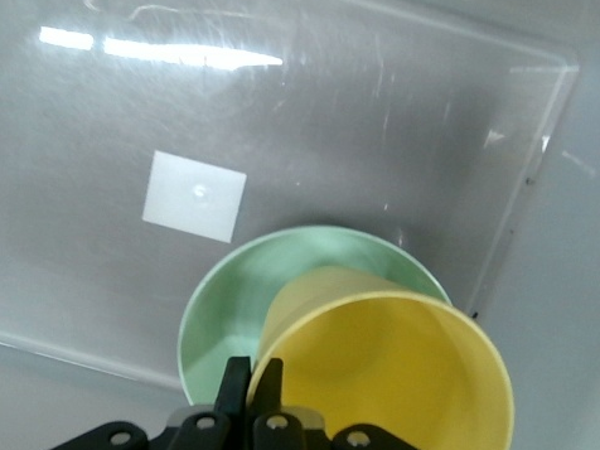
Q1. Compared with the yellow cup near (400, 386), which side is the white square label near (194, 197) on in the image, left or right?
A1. left

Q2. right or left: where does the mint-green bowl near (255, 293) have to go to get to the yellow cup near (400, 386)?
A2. right

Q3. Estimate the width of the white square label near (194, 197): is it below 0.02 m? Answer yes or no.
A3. no

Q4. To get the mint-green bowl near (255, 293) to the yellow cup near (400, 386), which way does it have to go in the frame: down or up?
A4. down

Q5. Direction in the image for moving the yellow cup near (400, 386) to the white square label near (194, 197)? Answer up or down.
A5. up

